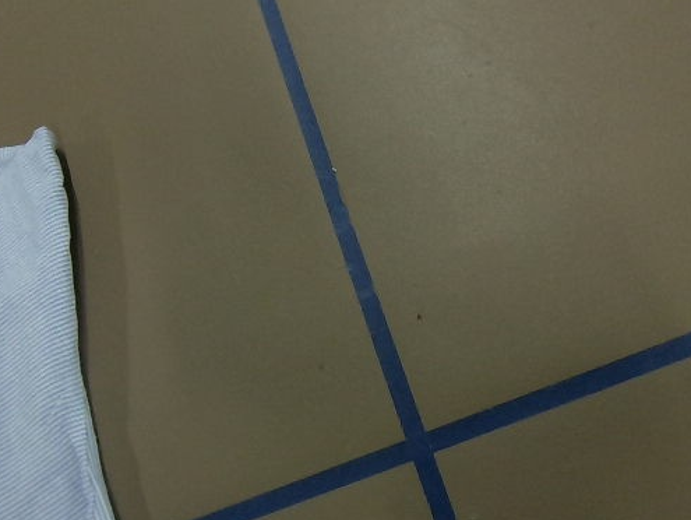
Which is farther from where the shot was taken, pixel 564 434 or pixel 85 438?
pixel 85 438

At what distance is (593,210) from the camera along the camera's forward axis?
0.996 feet

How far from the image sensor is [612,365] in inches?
11.19

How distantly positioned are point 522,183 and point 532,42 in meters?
0.078

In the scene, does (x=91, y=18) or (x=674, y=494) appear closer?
(x=674, y=494)

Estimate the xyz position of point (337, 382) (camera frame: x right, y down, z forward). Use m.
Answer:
(-0.004, 0.060, 0.317)

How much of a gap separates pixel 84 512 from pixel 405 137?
252mm

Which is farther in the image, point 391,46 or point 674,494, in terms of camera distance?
point 391,46

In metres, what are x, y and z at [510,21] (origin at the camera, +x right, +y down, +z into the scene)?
(0.087, -0.126, 0.341)

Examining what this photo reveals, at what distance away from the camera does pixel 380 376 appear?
31.2cm

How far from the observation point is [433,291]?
316 millimetres

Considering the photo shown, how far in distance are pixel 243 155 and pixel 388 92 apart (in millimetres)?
87

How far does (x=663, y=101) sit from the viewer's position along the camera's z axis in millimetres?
308

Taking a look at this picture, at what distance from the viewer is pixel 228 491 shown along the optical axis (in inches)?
12.53

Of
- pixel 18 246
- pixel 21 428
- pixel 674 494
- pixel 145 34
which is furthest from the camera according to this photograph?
pixel 145 34

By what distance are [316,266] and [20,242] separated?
0.171m

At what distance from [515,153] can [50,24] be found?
0.309 metres

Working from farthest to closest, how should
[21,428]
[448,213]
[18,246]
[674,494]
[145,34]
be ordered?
1. [145,34]
2. [18,246]
3. [21,428]
4. [448,213]
5. [674,494]

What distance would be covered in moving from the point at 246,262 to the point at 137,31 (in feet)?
0.559

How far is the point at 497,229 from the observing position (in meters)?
0.315

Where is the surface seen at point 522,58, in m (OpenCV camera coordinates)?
(0.092, -0.105, 0.334)

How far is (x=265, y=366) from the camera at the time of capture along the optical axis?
0.330m

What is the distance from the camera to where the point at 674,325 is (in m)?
0.281
